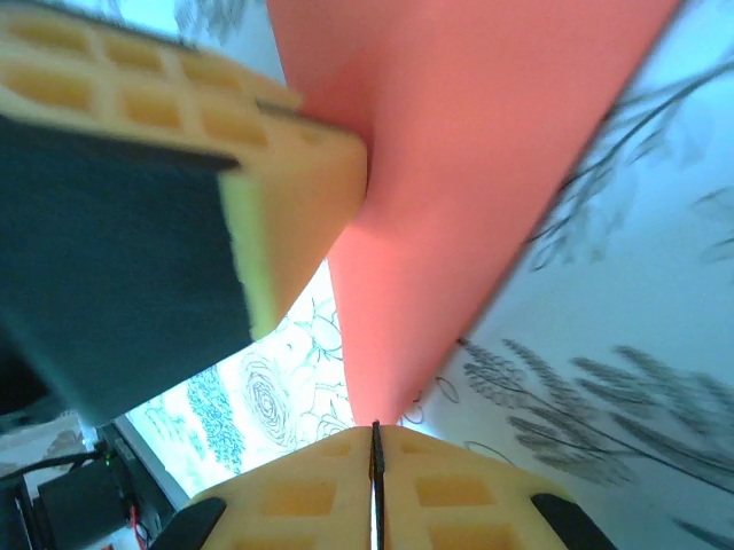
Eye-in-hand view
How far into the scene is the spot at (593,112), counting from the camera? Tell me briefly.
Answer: Looks like 59 mm.
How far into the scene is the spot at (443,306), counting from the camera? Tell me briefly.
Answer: Looks like 86 mm.
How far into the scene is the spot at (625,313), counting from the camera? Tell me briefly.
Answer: Looks like 63 mm.
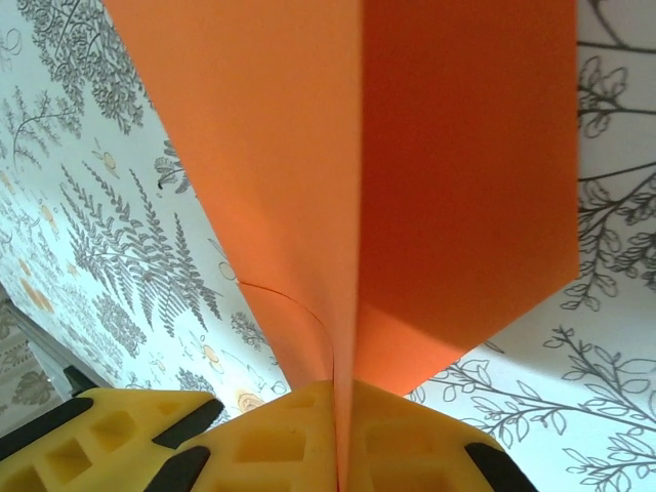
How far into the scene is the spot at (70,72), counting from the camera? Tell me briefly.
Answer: Looks like 155 mm.
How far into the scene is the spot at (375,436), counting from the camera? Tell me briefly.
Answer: Looks like 70 mm.
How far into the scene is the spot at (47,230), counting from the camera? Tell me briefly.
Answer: Looks like 273 mm.
